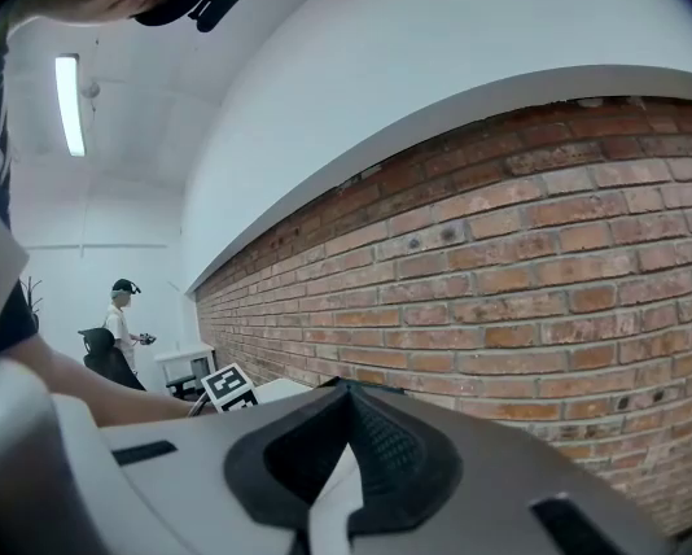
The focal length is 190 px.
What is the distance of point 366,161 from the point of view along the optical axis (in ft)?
1.54

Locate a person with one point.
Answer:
[127, 327]

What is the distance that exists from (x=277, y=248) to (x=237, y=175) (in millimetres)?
449

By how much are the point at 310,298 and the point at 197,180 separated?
205.7 centimetres

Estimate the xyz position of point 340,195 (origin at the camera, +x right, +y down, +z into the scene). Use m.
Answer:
(-0.019, -0.271, 0.622)

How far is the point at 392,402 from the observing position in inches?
3.33

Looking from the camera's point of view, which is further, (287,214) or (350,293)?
(287,214)

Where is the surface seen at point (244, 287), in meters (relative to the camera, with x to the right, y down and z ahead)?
(-0.621, 0.054, 1.119)

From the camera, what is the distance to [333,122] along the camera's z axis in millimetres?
447

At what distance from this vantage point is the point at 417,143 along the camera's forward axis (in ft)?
1.34

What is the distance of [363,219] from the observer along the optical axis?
1.855 ft

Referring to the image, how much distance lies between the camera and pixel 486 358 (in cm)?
35.1

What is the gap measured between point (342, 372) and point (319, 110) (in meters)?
0.83

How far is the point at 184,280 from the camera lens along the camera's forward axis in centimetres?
210.1

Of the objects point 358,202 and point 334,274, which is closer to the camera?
point 358,202

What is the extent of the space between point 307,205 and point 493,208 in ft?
1.98

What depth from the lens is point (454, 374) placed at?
15.51 inches

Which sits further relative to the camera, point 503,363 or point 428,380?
point 428,380
